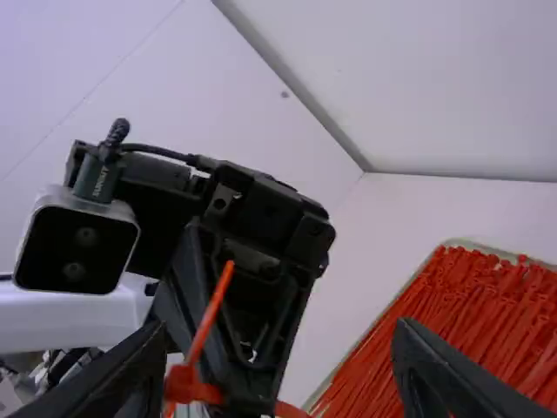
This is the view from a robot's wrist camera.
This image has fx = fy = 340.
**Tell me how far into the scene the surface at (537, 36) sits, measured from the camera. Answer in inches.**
14.6 inches.

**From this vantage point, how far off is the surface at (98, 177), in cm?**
14.8 centimeters.

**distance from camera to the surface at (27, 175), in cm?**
71.3 centimeters.

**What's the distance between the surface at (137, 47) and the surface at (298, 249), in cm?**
75.7 centimeters.

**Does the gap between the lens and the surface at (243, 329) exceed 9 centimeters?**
Yes.

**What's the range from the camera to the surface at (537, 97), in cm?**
42.5 centimeters.

